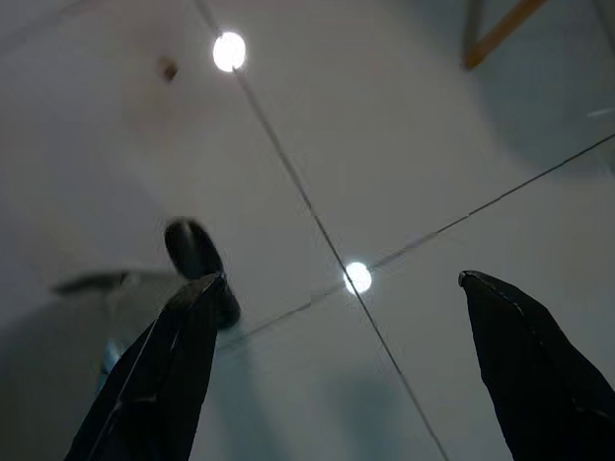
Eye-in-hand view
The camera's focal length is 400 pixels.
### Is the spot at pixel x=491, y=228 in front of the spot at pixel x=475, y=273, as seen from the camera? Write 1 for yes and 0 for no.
0

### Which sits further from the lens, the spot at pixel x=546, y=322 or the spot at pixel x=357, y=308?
spot at pixel x=357, y=308

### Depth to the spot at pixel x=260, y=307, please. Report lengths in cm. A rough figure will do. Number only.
66

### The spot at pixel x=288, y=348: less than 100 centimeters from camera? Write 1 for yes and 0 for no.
1

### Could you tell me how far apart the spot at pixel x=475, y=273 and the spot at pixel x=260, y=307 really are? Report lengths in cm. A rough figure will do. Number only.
58

